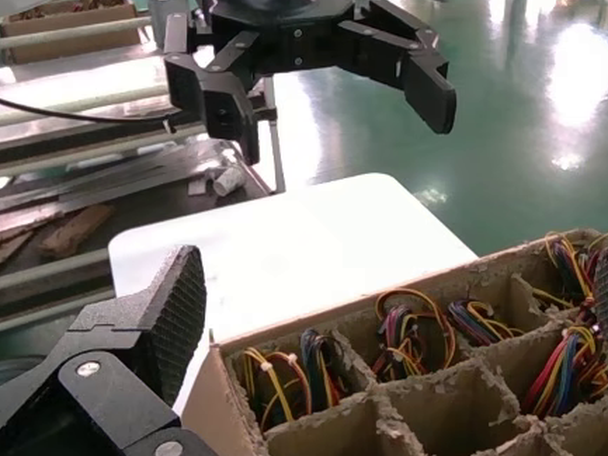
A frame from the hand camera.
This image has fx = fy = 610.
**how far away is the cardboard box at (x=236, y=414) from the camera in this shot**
434 millimeters

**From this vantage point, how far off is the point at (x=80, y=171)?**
2087 millimeters

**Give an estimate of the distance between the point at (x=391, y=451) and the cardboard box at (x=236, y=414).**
117 millimeters

